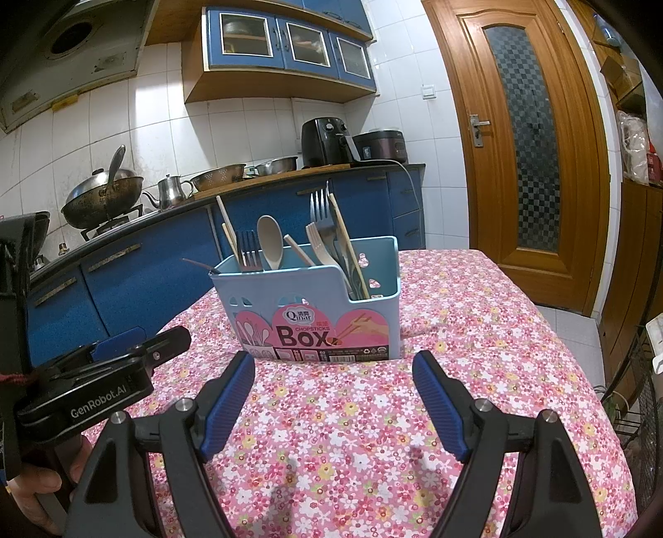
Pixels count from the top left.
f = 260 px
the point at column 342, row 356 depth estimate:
25.3 cm.
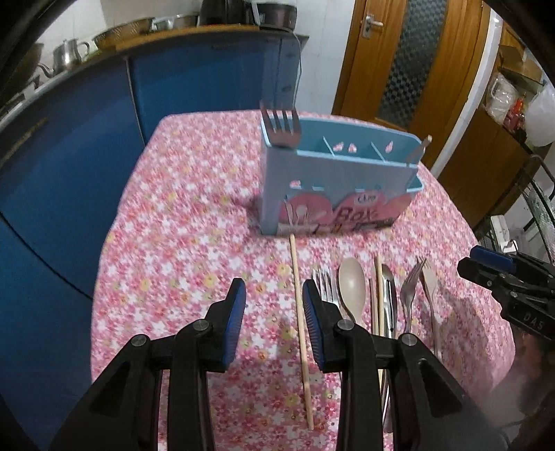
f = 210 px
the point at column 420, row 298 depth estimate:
19.5 cm.
